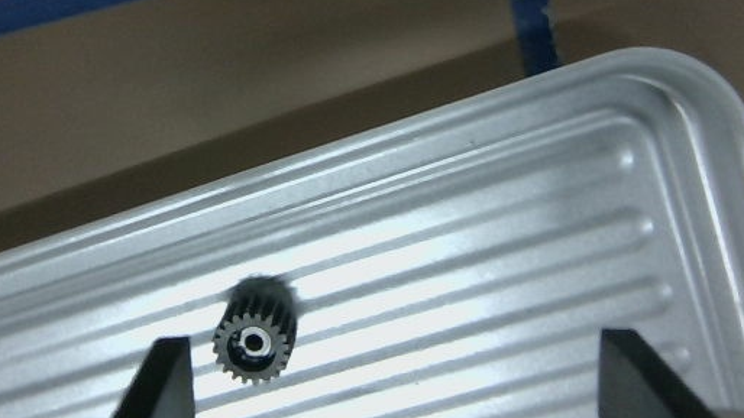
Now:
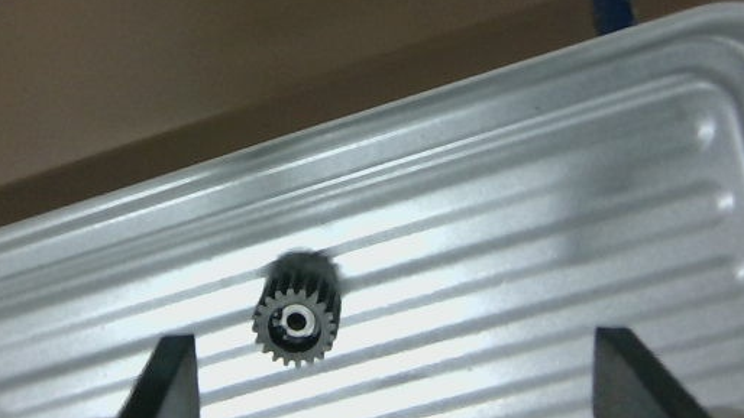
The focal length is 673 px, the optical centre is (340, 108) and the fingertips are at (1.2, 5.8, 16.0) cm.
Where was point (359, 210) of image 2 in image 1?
[311, 238]
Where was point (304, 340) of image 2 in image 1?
[261, 360]
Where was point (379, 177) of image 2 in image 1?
[329, 207]
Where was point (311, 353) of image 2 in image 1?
[268, 372]
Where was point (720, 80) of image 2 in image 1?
[638, 115]
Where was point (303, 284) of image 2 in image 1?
[259, 308]
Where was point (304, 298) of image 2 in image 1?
[259, 322]
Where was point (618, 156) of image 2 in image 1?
[547, 186]
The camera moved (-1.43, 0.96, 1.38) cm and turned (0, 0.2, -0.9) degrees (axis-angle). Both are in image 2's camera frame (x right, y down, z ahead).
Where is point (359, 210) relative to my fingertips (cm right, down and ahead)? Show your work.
Match in image 1: (311, 238)
Lens distortion: small
Without the rotation = (311, 238) rotated by (0, -0.2, 0.9) degrees = (307, 238)
Parallax in x = 307 - 359 = -52 px
Pixels from centre = 307 - 340 = -33 px
Depth = (focal length * move right - pixels from centre * move ahead) / parallax = (673 * (-1.43) - (-33) * 1.38) / (-52) = (-962.39 - (-45.54)) / (-52) = -916.85 / (-52) = 17.6 cm
Right of the camera = (x - centre x) * depth / focal length = (359 - 340) * 17.6 / 673 = 0.5 cm
Down from the camera = (y - centre y) * depth / focal length = (210 - 108) * 17.6 / 673 = 2.7 cm
Offset = (right, down, depth) - fingertips = (0.5, 2.7, 17.6) - (1.2, 5.8, 16.0) = (-0.7, -3.1, 1.6) cm
Would closing now pinch that exact spot? no
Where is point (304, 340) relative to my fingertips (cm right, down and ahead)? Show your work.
Match in image 1: (261, 360)
Lens distortion: small
Without the rotation = (261, 360) rotated by (0, -0.2, 0.9) degrees = (255, 359)
Parallax in x = 255 - 304 = -49 px
Pixels from centre = 255 - 340 = -85 px
Depth = (focal length * move right - pixels from centre * move ahead) / parallax = (673 * (-1.43) - (-85) * 1.38) / (-49) = (-962.39 - (-117.3)) / (-49) = -845.09 / (-49) = 17.2 cm
Right of the camera = (x - centre x) * depth / focal length = (304 - 340) * 17.2 / 673 = -0.9 cm
Down from the camera = (y - centre y) * depth / focal length = (340 - 108) * 17.2 / 673 = 5.9 cm
Offset = (right, down, depth) - fingertips = (-0.9, 5.9, 17.2) - (1.2, 5.8, 16.0) = (-2.1, 0.1, 1.2) cm
Would closing now pinch that exact spot? maybe
